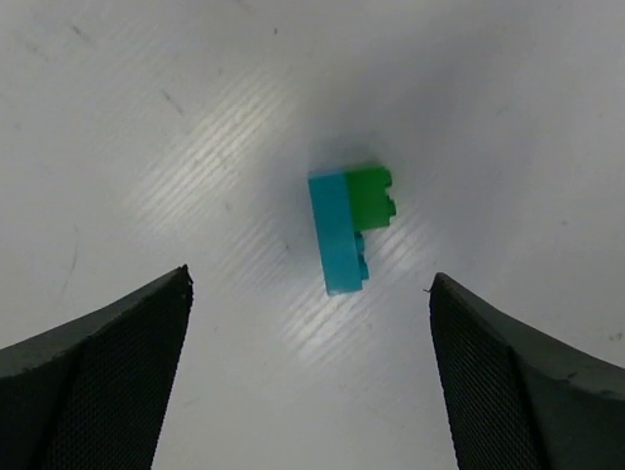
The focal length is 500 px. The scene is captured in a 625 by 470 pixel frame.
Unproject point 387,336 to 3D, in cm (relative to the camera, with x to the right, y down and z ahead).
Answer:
(4.6, 6.2, 30.5)

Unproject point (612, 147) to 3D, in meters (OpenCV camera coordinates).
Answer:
(0.173, -0.050, 0.277)

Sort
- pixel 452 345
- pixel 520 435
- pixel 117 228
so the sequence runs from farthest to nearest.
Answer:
1. pixel 117 228
2. pixel 452 345
3. pixel 520 435

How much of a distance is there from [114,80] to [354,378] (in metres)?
0.223

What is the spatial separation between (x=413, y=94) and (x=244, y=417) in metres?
0.222

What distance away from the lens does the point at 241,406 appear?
1.036ft

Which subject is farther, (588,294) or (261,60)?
(588,294)

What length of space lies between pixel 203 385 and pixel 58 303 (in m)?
0.100

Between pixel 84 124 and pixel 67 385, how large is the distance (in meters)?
0.227

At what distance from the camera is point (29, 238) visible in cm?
29.0

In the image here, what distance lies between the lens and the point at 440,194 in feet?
0.931

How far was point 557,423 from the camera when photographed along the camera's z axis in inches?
2.57

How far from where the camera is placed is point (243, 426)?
31.9 cm

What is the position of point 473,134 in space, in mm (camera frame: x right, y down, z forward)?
(91, -57, 276)

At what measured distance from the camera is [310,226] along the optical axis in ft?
0.945

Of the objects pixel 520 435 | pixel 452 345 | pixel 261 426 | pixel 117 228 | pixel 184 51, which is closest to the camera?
pixel 520 435

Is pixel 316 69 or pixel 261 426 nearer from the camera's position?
pixel 316 69

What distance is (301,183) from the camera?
0.282 m

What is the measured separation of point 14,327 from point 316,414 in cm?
19.3

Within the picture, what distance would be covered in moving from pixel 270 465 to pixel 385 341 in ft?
0.372

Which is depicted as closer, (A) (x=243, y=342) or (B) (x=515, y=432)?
(B) (x=515, y=432)

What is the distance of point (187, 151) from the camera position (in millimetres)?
278

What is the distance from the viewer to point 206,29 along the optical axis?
263 mm
